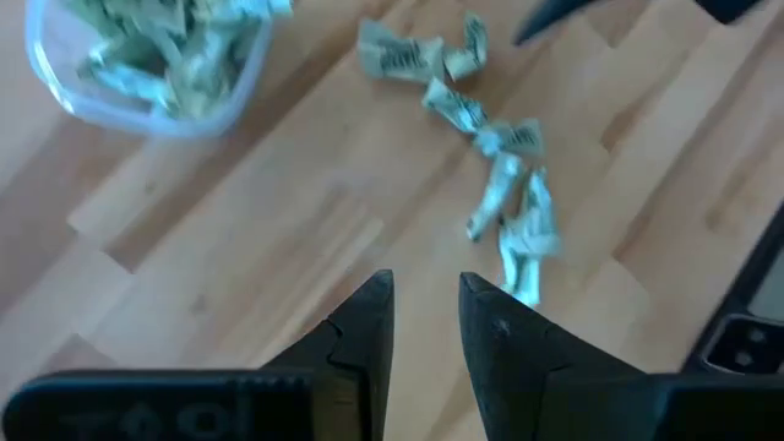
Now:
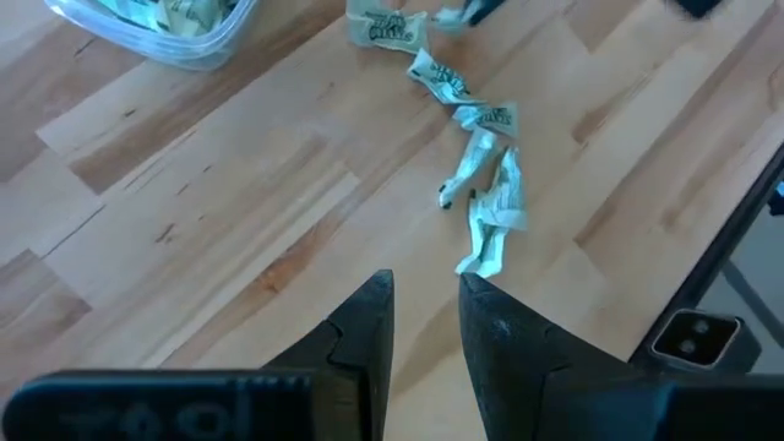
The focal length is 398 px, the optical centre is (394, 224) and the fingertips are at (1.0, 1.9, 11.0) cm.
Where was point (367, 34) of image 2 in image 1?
[379, 64]
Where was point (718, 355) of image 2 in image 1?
[778, 367]
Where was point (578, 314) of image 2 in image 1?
[620, 333]
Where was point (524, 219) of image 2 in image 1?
[558, 243]
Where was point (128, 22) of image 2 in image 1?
[134, 107]
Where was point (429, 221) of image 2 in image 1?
[459, 255]
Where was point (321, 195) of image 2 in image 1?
[348, 243]
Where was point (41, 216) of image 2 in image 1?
[82, 299]
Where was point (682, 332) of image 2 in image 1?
[736, 341]
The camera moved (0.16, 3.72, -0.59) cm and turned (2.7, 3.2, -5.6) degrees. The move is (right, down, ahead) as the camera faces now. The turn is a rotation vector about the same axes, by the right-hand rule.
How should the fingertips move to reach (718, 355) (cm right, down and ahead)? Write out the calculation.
Same point in image 1: (778, 367)
Lens distortion: small
Without the rotation = (778, 367) rotated by (-2.7, -3.2, 5.6) degrees = (728, 416)
Shift in y = 416 − 355 = 61 px
Pixels from centre = 416 − 224 = 192 px
Depth = (focal length × move down − pixels from centre × move ahead) ÷ shift = (398 × 3.72 − 192 × (-0.59)) ÷ 61 = (1480.56 − (-113.28)) ÷ 61 = 1593.84 ÷ 61 = 26.1 cm
Right of the camera ≈ 21.5 cm
Down from the camera ≈ 8.7 cm
Offset = (right, down, depth) − fingertips = (21.5, 8.7, 26.1) − (1.0, 1.9, 11.0) = (20.5, 6.8, 15.1) cm
Between the fingers? no
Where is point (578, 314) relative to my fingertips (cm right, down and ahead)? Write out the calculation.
Same point in image 1: (620, 333)
Lens distortion: small
Without the rotation = (620, 333) rotated by (-2.7, -3.2, 5.6) degrees = (582, 370)
Shift in y = 370 − 314 = 56 px
Pixels from centre = 370 − 224 = 146 px
Depth = (focal length × move down − pixels from centre × move ahead) ÷ shift = (398 × 3.72 − 146 × (-0.59)) ÷ 56 = (1480.56 − (-86.14)) ÷ 56 = 1566.7 ÷ 56 = 28.0 cm
Right of the camera = (x − centre x) × depth ÷ focal length = (578 − 394) × 28.0 ÷ 398 = 12.9 cm
Down from the camera = (y − centre y) × depth ÷ focal length = (314 − 224) × 28.0 ÷ 398 = 6.3 cm
Offset = (right, down, depth) − fingertips = (12.9, 6.3, 28.0) − (1.0, 1.9, 11.0) = (11.9, 4.4, 17.0) cm
Between the fingers? no
